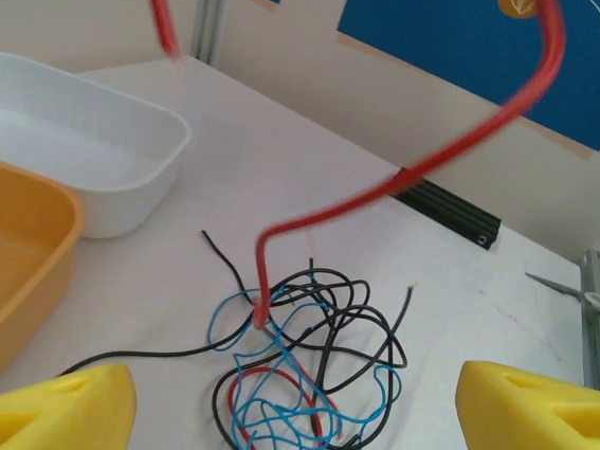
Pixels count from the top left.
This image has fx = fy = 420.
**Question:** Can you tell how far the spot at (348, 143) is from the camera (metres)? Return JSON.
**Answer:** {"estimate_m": 0.647}

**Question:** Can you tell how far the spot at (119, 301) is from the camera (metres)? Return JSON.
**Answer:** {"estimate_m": 0.308}

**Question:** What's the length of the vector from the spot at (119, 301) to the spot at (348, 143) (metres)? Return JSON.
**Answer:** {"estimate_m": 0.440}

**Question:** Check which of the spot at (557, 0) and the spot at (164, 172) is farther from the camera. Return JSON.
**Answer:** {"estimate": "spot at (557, 0)"}

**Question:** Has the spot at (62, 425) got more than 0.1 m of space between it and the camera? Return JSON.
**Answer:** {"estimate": false}

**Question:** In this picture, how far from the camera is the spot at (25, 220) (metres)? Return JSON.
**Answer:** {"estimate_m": 0.306}

